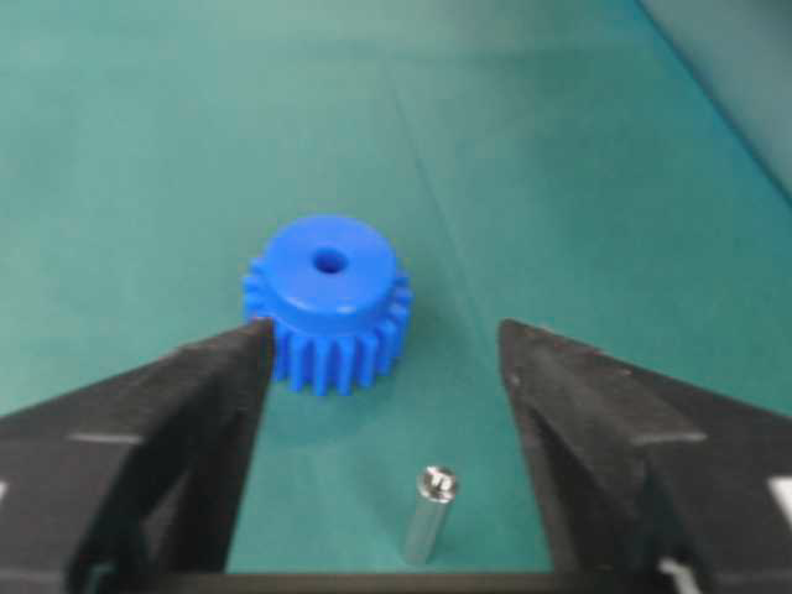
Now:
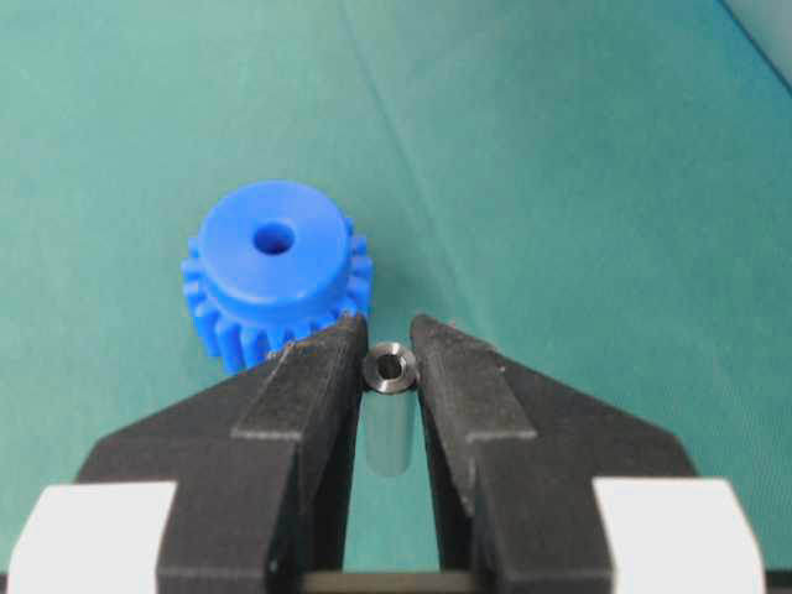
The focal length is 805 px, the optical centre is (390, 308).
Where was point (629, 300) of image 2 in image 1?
[635, 358]
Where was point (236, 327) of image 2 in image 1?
[289, 333]
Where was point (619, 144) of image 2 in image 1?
[633, 227]
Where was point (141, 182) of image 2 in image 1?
[208, 214]
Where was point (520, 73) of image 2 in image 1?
[548, 161]
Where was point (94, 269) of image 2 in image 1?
[160, 281]
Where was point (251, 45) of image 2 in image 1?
[314, 113]
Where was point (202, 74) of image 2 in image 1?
[269, 133]
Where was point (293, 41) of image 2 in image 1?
[351, 114]
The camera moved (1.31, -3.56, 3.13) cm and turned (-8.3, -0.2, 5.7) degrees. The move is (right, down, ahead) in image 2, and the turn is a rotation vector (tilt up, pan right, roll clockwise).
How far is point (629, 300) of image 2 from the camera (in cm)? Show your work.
Same point in image 1: (635, 358)
Lens distortion: small
Without the rotation = (635, 358) rotated by (8.3, 0.2, -5.7) degrees = (637, 216)
Disparity in y = 216 - 300 = -84 px
Pixels from centre = 216 - 308 = -92 px
Depth = (focal length × move down - pixels from centre × move ahead) / disparity = (805 × (-3.56) - (-92) × 3.13) / (-84) = (-2865.8 - (-287.96)) / (-84) = -2577.84 / (-84) = 30.7 cm
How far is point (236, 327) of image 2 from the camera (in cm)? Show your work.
Same point in image 1: (289, 333)
Lens distortion: small
Without the rotation = (289, 333) rotated by (8.3, 0.2, -5.7) degrees = (289, 226)
Disparity in y = 226 - 327 = -101 px
Pixels from centre = 226 - 308 = -82 px
Depth = (focal length × move down - pixels from centre × move ahead) / disparity = (805 × (-3.56) - (-82) × 3.13) / (-101) = (-2865.8 - (-256.66)) / (-101) = -2609.14 / (-101) = 25.8 cm
